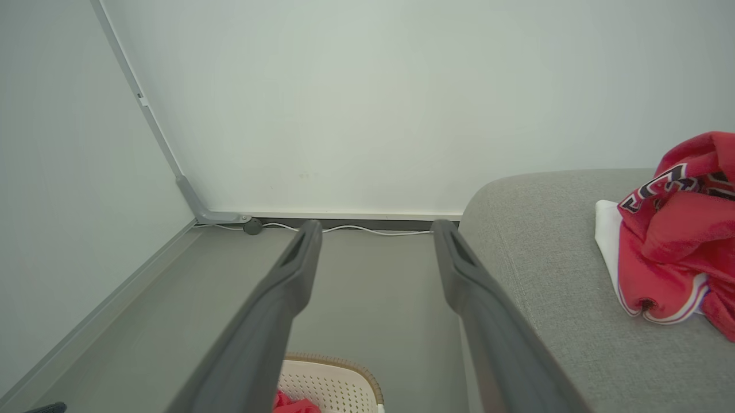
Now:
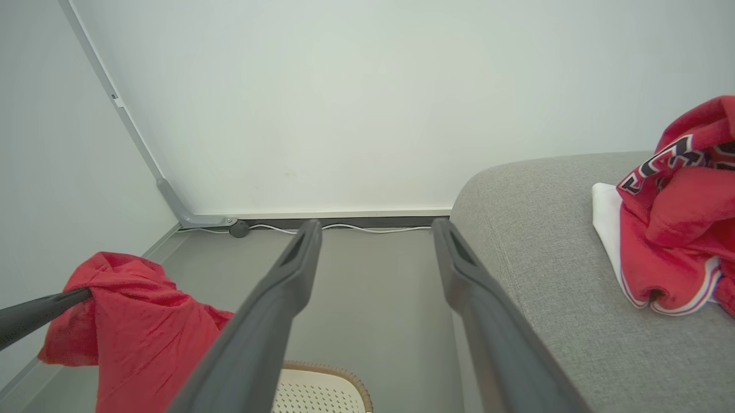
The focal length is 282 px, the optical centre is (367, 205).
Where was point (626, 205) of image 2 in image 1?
[625, 223]
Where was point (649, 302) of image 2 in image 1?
[641, 311]
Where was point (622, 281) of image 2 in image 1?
[618, 291]
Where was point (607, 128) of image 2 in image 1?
[614, 142]
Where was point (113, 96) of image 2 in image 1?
[139, 95]
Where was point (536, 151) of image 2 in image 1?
[544, 162]
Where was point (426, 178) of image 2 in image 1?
[436, 184]
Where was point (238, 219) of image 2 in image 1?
[252, 217]
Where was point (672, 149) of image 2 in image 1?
[668, 175]
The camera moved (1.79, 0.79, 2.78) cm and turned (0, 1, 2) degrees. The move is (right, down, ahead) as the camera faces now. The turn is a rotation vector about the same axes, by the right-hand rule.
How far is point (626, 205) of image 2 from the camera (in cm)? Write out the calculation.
In image 1: (625, 223)
Lens distortion: too large to triangulate
Depth by eye ≈ 23.9 cm
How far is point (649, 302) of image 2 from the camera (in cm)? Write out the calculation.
In image 1: (641, 311)
Lens distortion: too large to triangulate
Depth by eye ≈ 20.2 cm
